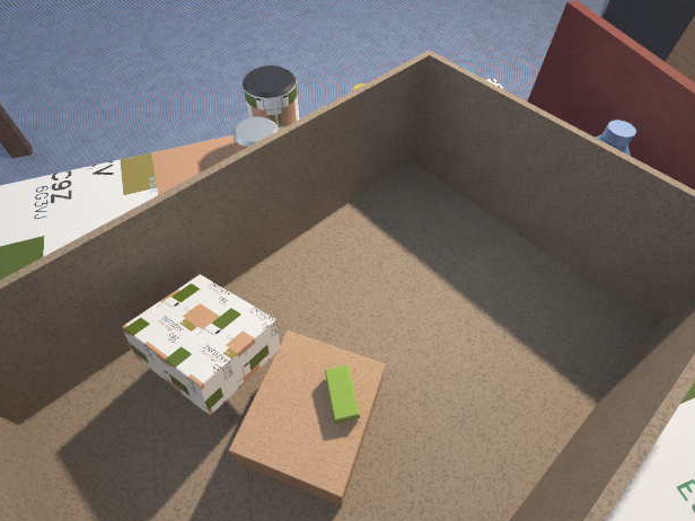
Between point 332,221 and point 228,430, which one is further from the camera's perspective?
point 332,221

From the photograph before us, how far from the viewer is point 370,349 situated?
0.484m

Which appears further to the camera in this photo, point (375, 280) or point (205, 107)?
point (205, 107)

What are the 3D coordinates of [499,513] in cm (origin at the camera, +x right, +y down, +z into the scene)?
(13.8, 23.1, 39.2)

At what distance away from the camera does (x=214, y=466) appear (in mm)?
411

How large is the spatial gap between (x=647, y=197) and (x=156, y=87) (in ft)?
8.174

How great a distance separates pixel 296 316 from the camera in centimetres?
50.6

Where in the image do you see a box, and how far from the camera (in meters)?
(305, 418), 0.378 meters

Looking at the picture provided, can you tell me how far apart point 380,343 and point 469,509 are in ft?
0.589

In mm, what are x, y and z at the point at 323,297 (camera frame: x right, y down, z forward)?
(-29, 44, 522)

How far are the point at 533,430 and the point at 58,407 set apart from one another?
0.485 meters

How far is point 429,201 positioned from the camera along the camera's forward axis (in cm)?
61.6

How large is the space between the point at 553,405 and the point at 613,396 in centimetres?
5.7

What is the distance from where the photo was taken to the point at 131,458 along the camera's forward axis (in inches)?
16.32

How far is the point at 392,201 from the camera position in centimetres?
61.5

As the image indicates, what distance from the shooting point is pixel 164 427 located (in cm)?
43.1

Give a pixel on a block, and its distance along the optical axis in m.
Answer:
(342, 394), 0.372 m

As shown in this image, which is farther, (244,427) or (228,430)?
(228,430)

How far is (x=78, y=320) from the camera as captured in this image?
15.84 inches
